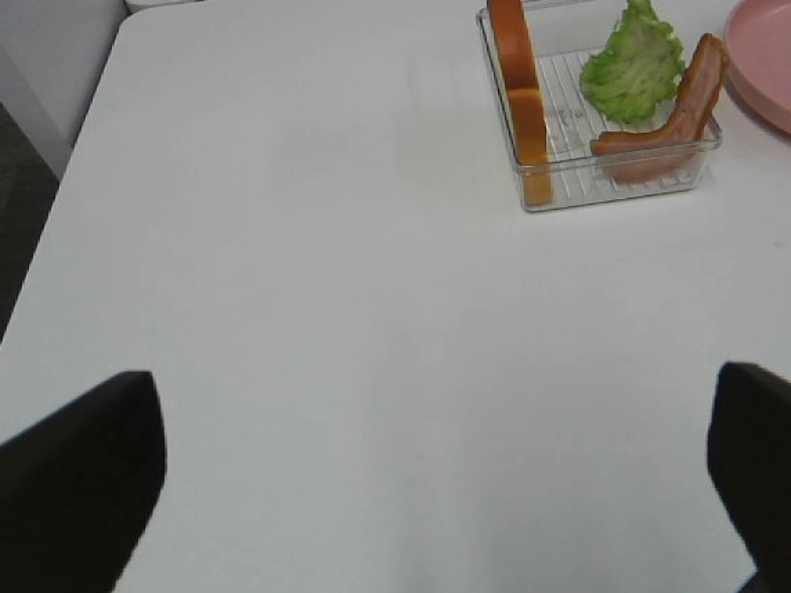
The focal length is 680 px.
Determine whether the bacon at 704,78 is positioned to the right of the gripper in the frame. Yes
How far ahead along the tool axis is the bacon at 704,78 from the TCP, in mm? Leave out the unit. 357
